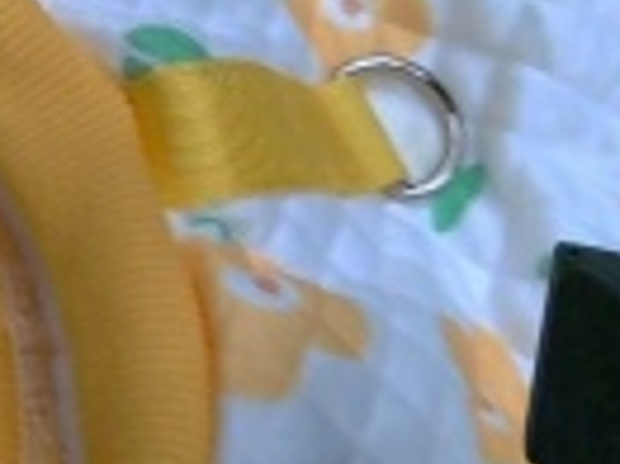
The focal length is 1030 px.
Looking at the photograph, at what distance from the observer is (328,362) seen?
124 mm

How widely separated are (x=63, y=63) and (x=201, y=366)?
1.75 inches

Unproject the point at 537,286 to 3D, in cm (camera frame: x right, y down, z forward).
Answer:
(3.3, 0.8, 16.7)

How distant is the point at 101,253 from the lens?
12.5 cm

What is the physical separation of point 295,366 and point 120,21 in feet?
0.176

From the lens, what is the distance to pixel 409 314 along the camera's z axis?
143mm

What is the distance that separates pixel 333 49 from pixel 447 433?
0.071 metres

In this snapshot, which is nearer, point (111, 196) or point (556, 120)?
point (111, 196)

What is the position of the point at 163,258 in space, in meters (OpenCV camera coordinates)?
(-0.018, 0.003, 0.125)

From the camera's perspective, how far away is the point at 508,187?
0.173 meters

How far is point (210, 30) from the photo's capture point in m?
0.150

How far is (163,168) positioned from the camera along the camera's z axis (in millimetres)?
135

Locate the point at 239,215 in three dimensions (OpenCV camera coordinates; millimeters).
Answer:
(-10, -2, 134)

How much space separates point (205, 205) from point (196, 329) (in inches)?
0.78

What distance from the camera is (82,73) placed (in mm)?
133

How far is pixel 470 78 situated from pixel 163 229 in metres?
0.071

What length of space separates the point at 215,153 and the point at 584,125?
0.067m

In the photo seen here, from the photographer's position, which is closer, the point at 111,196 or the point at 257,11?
the point at 111,196

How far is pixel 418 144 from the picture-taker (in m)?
0.176

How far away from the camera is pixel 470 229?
0.173 meters
